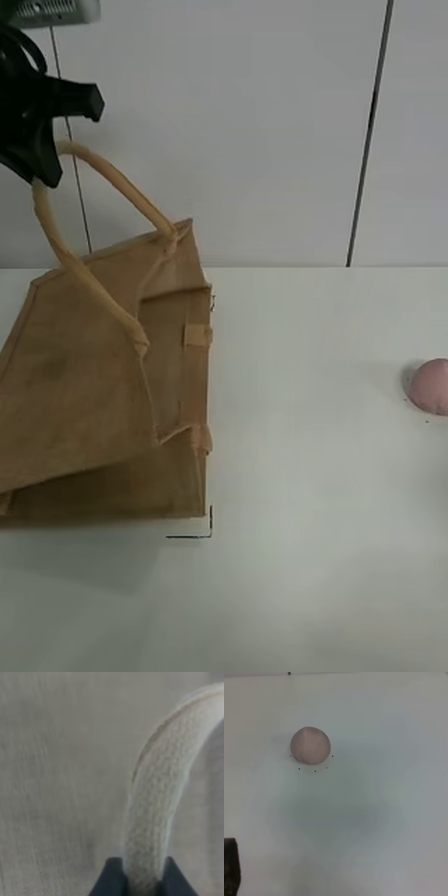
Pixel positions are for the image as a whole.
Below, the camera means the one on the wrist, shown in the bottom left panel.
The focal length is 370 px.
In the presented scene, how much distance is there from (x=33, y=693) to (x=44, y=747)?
0.158ft

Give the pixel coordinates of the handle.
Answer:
(162, 799)

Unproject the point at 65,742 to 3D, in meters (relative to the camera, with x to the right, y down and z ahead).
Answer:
(-0.041, -0.037, 0.328)

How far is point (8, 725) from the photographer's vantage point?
1.091ft

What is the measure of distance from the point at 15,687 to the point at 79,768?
0.09m

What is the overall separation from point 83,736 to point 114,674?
0.195 feet

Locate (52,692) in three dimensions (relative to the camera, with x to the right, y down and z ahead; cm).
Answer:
(-5.2, -8.0, 32.7)

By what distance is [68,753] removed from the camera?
32.9cm

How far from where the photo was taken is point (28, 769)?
0.33 m

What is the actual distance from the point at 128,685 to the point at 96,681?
28 millimetres

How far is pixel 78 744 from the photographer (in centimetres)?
32.8

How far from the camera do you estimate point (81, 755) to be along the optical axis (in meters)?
0.33

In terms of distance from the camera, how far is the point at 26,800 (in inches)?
13.18

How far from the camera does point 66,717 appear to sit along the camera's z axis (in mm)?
326

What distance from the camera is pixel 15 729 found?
1.089 feet
